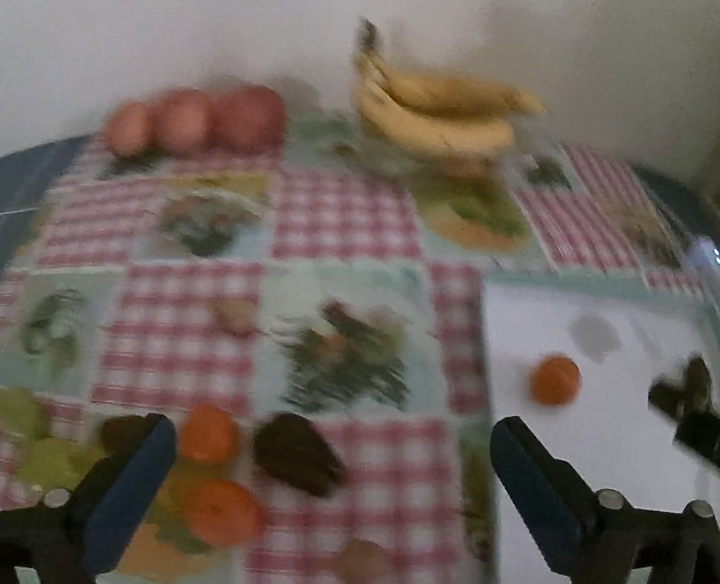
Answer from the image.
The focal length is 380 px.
- Report the depth difference of the spot at <351, 210> with respect to the spot at <544, 530>. Give it in millimetres. Digits only.
= 264
- what depth is the spot at <131, 397> at
Give it in millimetres. Digits only.
= 219
- Looking at this photo, is the spot at <117, 268> farther from the camera than the spot at <474, 571>?
= yes
- Tell me if the spot at <586, 334> is farther away than the spot at <67, 393>.
= yes
